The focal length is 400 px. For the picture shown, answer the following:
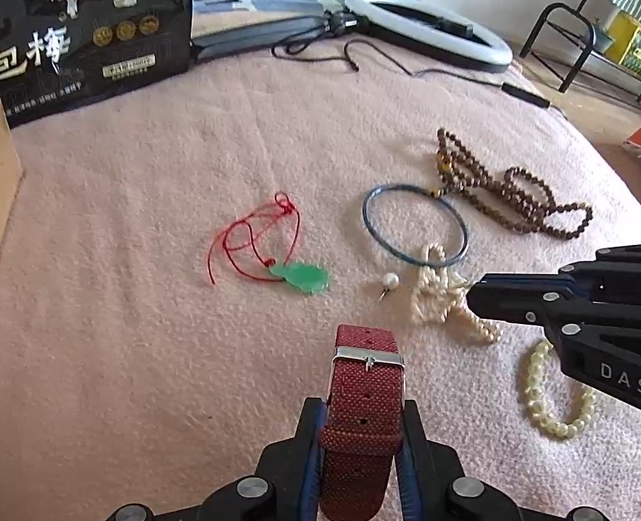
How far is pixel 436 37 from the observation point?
41.2 cm

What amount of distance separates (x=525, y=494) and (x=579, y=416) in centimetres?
6.6

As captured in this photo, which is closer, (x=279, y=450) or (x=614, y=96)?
(x=279, y=450)

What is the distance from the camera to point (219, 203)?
0.227 metres

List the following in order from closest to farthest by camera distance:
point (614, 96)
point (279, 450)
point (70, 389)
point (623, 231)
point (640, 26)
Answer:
1. point (279, 450)
2. point (70, 389)
3. point (623, 231)
4. point (640, 26)
5. point (614, 96)

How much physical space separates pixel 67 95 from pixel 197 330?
0.816 feet

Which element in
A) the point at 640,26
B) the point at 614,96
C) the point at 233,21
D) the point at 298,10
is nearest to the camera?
the point at 233,21

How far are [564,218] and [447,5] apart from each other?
69.67 inches

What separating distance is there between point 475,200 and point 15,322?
0.298 meters

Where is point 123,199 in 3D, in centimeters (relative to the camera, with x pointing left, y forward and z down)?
(11.8, 21.7, -3.9)

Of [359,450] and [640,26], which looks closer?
[359,450]

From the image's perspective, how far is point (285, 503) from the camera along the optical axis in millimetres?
71

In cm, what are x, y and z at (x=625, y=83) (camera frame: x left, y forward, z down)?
(-204.6, 196.5, -132.3)

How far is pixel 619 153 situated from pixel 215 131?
1.645 meters

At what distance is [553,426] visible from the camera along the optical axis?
6.86 inches

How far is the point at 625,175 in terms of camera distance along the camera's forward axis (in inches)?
44.59

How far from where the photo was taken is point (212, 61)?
33.6 cm

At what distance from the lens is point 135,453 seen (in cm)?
13.8

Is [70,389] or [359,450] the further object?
[70,389]

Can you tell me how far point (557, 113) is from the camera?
44.3cm

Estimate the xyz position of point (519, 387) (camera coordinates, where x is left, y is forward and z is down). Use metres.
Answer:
(-0.107, 0.187, 0.067)

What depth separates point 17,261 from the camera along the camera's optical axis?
7.08 inches

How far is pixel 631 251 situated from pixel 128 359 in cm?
25.0
